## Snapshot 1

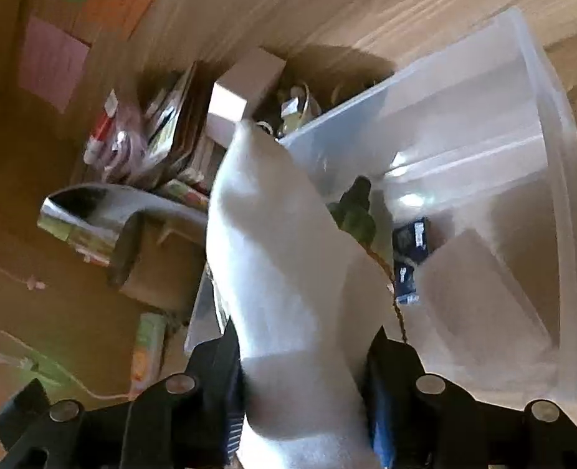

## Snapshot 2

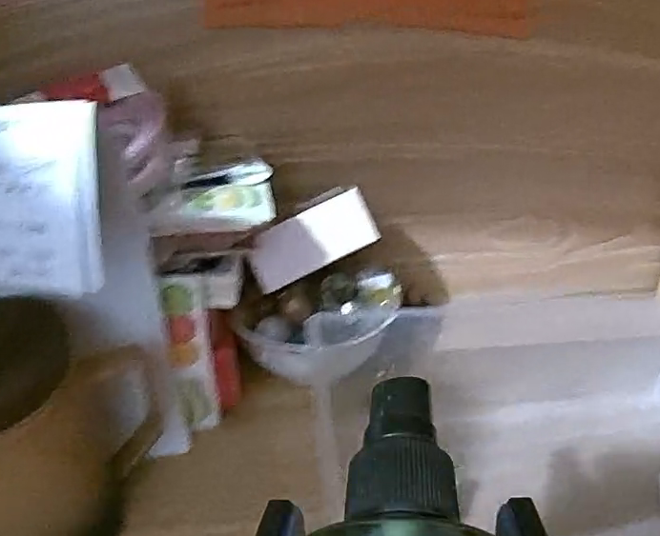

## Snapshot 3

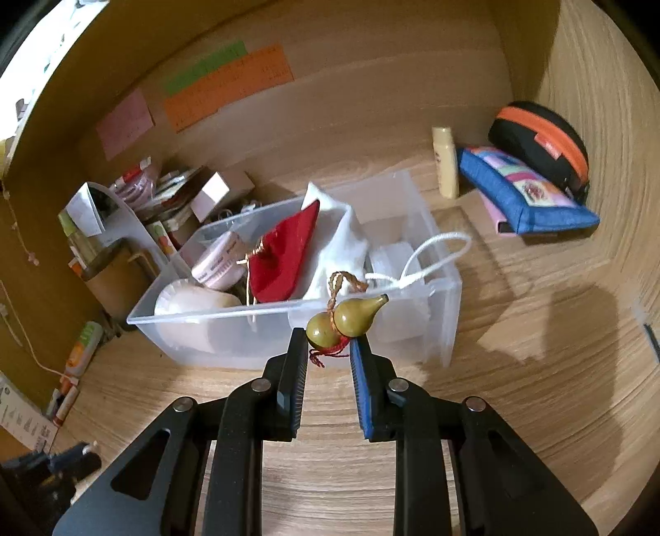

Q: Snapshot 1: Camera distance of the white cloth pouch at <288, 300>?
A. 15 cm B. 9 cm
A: B
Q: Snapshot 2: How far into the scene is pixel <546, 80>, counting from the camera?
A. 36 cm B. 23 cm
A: A
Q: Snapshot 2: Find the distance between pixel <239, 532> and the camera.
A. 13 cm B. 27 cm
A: B
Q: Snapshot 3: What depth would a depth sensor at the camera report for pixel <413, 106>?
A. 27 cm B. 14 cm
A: A
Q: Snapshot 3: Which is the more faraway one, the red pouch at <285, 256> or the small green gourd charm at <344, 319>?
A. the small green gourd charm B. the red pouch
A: B
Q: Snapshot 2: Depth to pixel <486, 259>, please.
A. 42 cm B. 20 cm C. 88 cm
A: A
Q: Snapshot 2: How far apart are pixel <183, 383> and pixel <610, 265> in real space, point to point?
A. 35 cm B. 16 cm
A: A
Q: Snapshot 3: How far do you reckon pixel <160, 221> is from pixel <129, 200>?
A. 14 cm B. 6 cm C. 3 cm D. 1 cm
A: B
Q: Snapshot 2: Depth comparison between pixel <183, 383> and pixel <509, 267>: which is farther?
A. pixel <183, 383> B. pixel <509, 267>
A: B
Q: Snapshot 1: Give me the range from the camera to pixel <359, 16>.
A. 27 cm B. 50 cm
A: A
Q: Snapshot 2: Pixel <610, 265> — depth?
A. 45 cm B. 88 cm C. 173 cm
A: A
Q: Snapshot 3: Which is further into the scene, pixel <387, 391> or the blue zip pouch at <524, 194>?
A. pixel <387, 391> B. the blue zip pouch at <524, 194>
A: B
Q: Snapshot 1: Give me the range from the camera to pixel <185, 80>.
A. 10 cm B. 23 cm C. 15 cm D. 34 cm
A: D
